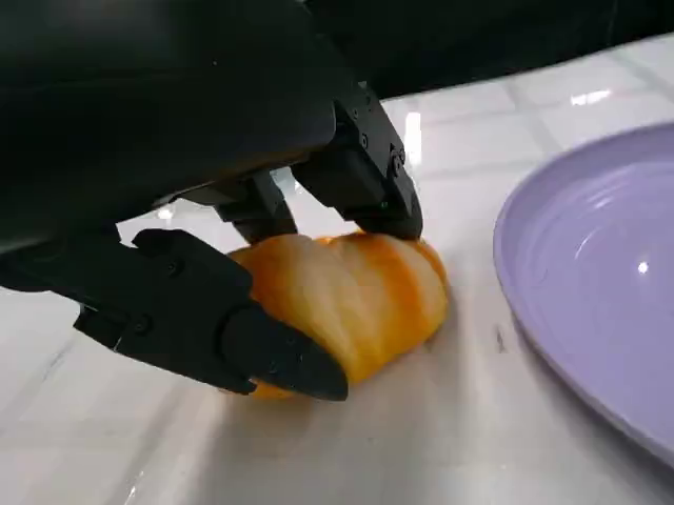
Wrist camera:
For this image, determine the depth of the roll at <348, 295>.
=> 0.137 m.
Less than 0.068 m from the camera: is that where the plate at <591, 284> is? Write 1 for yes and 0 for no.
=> 0
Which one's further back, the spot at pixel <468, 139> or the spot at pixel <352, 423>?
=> The spot at pixel <468, 139>.
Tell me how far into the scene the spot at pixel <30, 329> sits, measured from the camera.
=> 0.237 m.
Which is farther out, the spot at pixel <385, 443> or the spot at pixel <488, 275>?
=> The spot at pixel <488, 275>.
